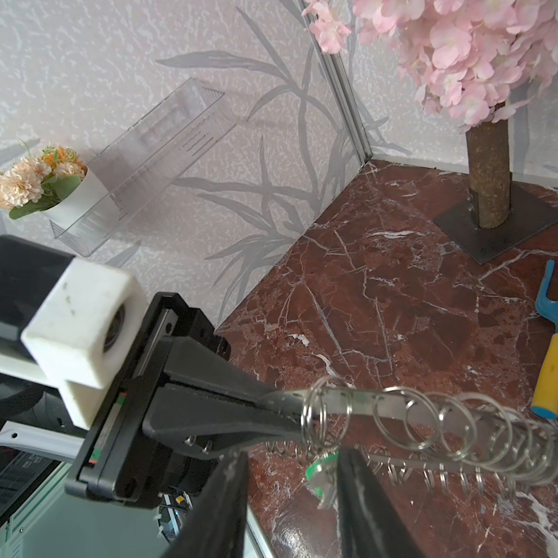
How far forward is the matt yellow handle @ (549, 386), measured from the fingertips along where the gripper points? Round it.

About 22 cm.

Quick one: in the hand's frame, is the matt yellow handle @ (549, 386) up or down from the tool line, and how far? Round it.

Down 18 cm.

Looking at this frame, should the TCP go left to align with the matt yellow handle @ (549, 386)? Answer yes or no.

No.

